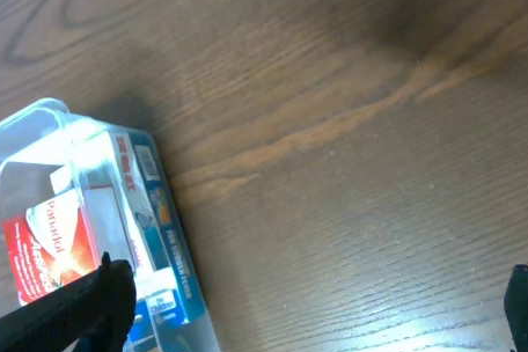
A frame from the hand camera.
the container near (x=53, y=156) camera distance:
32.7 centimetres
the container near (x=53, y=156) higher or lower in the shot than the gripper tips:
higher
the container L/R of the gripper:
left
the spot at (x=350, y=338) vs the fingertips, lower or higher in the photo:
lower
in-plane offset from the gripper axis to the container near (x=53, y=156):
23.5 centimetres left, then 6.5 centimetres down
